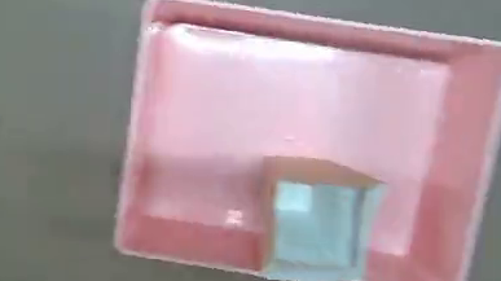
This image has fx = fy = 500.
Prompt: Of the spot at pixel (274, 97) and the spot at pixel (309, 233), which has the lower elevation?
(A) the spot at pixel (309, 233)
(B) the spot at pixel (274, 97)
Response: (B)

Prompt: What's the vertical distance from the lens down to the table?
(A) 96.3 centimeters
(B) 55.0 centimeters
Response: (B)

